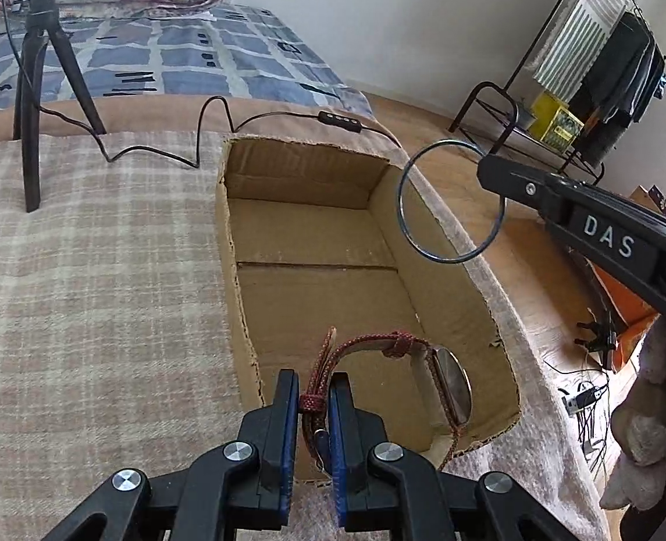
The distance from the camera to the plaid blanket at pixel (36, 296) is 7.3in.
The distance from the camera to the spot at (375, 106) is 63.8in.
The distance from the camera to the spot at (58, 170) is 10.3in.
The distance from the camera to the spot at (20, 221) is 8.4in.
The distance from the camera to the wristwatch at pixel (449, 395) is 4.5in.
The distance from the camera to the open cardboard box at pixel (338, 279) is 11.6in.
